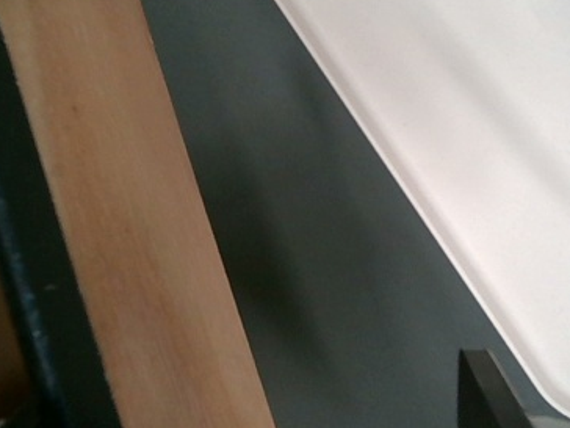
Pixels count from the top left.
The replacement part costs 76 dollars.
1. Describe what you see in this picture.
A close-up view shows a light wooden strip on the left, a dark grey surface in the middle, a white object with a raised edge on the right, and part of a dark gripper at the bottom right.
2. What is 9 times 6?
It's 54
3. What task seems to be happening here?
Unclear, perhaps moving near the white object
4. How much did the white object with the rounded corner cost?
I can't tell its price from the photo.
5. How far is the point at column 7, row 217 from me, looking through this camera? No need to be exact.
11 cm
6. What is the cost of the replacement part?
The replacement part costs 76 dollars.
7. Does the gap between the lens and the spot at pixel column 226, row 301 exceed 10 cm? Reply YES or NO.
YES
